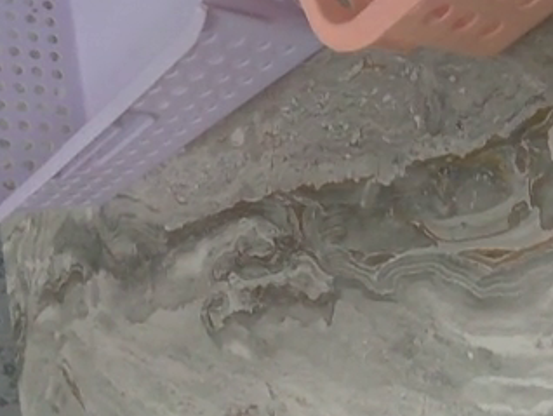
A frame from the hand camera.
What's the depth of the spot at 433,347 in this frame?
27.9 centimeters
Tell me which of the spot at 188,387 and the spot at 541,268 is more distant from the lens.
the spot at 188,387
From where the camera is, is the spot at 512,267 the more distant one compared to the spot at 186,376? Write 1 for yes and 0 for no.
0
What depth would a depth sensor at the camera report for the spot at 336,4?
22.0 centimeters
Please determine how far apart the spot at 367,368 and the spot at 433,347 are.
3.6 centimeters
